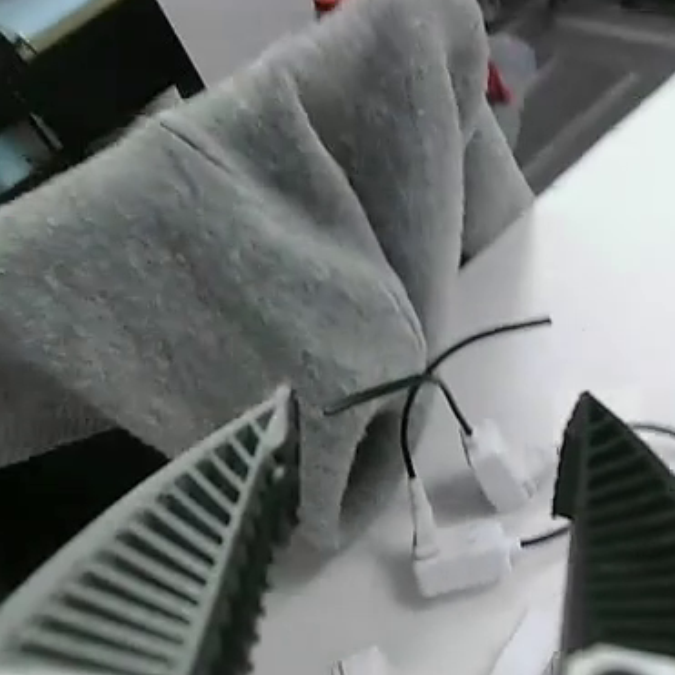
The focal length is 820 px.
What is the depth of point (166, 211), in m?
0.386
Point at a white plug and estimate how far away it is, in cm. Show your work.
Location: (508, 477)
Opposite edges: (464, 450), (535, 490)
Size in pixels = √((535 − 464)² + (490 − 450)²) = 81 px
Physical size ≈ 4.3 cm
Depth = focal length × physical size / size in pixels = 820 × 4.3 / 81 = 43.5 cm
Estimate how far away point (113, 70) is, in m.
1.455
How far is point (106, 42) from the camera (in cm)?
143.5
